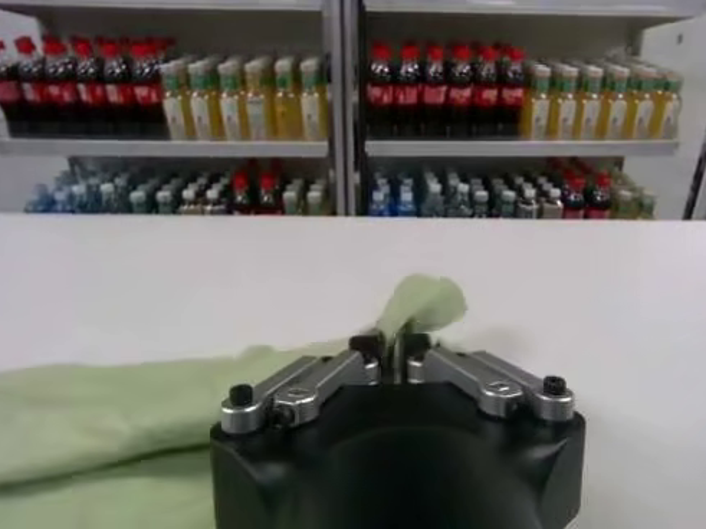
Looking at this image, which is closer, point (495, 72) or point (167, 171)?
point (495, 72)

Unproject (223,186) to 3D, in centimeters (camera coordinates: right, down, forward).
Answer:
(-37.8, -23.1, 143.7)

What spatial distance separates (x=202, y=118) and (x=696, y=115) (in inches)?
52.23

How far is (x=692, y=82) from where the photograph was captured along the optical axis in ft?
3.820

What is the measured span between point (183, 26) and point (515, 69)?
0.982 meters

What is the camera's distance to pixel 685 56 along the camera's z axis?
119.1 centimetres

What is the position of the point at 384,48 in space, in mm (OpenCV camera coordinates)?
(83, -554, 1203)

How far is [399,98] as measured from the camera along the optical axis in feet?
4.084

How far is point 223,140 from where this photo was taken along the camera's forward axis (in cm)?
131.7

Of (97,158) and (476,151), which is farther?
(97,158)

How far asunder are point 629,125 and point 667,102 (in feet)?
0.358

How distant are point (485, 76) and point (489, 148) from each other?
0.186 meters

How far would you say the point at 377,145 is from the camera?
1.244m

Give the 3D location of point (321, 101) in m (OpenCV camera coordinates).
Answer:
(-0.080, -0.431, 1.261)

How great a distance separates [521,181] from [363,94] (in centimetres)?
55.0

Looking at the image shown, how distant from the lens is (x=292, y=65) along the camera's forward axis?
126.0cm

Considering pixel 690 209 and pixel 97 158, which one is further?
pixel 97 158

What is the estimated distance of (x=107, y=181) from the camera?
1.443m

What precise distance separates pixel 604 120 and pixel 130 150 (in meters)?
1.264

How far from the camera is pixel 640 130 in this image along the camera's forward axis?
1.200 metres

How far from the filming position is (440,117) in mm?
1263
